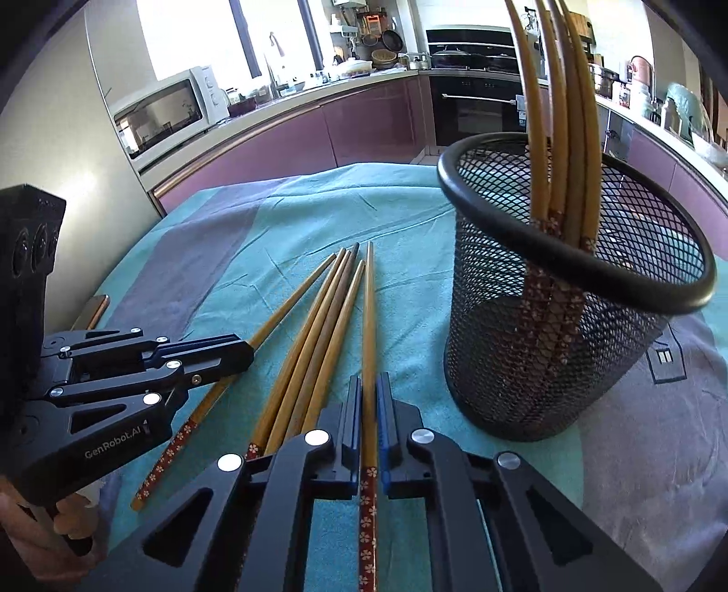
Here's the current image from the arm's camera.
what depth is the point at 419,325 at 141 mm
Of the point at 495,460 and the point at 431,365, which is a longer way from the camera? the point at 431,365
What's the z-distance of the point at 453,474 from the camera? 60 mm
How far does the point at 495,460 sit from the point at 384,552? 60 mm
Ranking the point at 384,552 and the point at 312,291 by distance from the camera, which comes out farther? the point at 312,291
How far is the point at 419,325 located from the point at 447,441? 75 mm
